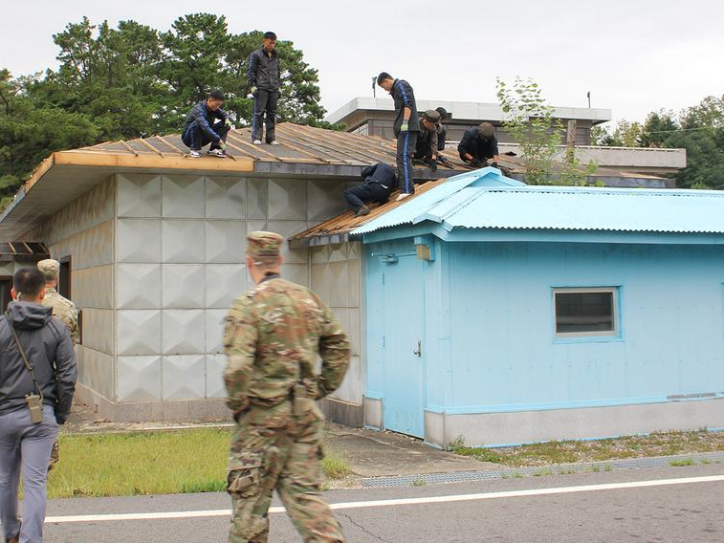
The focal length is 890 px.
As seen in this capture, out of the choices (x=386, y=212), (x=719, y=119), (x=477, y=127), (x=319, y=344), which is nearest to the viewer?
(x=319, y=344)

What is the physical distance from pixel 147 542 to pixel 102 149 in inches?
297

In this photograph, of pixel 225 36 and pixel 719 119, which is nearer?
pixel 225 36

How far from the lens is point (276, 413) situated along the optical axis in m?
4.67

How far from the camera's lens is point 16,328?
5.59m

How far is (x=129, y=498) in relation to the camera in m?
7.31

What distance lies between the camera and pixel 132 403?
483 inches

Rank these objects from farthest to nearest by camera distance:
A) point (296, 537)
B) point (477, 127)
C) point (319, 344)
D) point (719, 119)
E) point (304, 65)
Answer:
point (719, 119)
point (304, 65)
point (477, 127)
point (296, 537)
point (319, 344)

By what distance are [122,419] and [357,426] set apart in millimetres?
3305

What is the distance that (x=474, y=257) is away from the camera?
10010 millimetres

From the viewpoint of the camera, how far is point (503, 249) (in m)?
10.1

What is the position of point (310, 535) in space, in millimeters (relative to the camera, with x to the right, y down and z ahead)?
(-264, 1353, 4531)

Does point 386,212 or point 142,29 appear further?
point 142,29

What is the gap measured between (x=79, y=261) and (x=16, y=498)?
33.1 feet

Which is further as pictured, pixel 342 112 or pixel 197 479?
pixel 342 112

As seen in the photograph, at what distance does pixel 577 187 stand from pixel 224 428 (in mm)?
5506

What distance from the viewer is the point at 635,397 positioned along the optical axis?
1051 centimetres

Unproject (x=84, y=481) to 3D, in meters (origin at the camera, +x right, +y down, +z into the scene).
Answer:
(-2.48, 1.88, 7.92)

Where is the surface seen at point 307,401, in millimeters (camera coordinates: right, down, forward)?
(-293, 701, 4757)

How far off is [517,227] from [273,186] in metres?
4.66

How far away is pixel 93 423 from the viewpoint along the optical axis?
12431 mm

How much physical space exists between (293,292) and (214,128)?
8723mm

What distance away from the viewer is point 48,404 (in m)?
5.66
